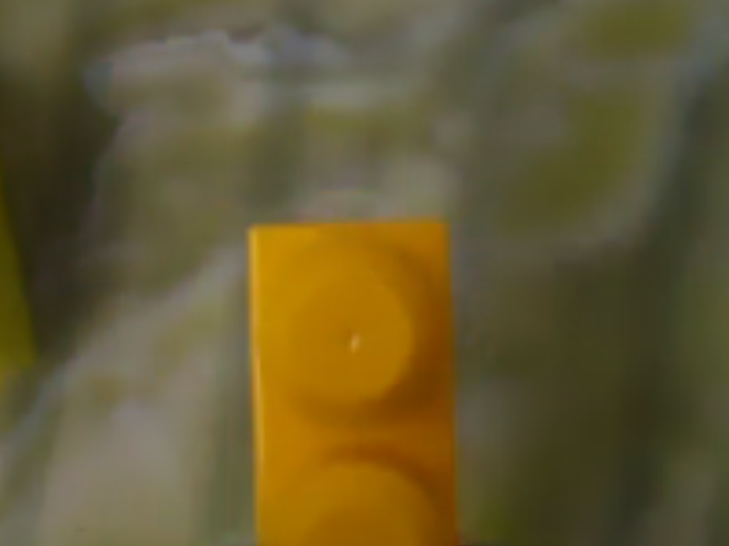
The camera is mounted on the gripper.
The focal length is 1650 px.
Q: distance from camera to the surface at (716, 177), in centimeters? Digits only.
A: 32.8
Q: distance from camera to the surface at (386, 82), in centimeters? Digits only.
A: 32.6
Q: distance from camera to the surface at (228, 364), in centimeters? Digits only.
A: 33.2
Q: distance from camera to the surface at (565, 397), in centimeters? Digits only.
A: 33.2
